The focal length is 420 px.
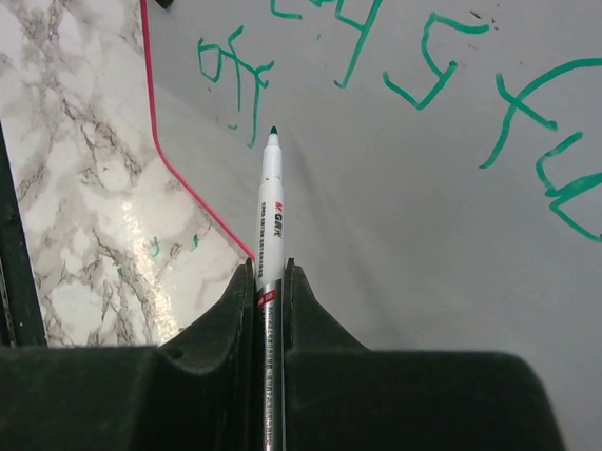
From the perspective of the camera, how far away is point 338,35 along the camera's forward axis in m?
0.17

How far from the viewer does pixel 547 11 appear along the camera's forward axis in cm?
11.4

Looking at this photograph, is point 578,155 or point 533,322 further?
point 533,322

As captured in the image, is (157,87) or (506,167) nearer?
(506,167)

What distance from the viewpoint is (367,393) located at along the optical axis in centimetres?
3.2

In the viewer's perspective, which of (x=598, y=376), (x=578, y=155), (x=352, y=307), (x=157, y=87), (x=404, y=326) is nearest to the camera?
(x=578, y=155)

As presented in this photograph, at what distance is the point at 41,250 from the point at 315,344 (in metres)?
0.37

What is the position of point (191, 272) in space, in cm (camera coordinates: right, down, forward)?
(-9.3, 4.0, 35.0)

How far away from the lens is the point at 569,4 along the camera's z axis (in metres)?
0.11

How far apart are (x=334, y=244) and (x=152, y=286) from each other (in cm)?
18.2

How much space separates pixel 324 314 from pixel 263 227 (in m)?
0.06

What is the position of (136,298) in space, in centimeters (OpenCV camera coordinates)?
(-13.8, 6.2, 34.4)

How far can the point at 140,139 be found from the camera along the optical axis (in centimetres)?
39.6

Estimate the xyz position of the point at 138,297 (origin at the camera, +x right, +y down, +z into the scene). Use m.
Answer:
(-0.137, 0.061, 0.344)

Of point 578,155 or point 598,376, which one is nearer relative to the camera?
point 578,155

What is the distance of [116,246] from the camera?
360mm

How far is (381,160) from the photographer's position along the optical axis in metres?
0.19

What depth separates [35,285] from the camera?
0.35 m

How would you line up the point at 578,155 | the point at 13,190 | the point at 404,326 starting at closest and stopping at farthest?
the point at 578,155 < the point at 404,326 < the point at 13,190

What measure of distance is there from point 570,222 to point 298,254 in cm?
17.0

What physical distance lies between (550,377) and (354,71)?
0.15 metres

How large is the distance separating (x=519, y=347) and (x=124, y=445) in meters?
0.19

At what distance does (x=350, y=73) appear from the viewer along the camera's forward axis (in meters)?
0.17
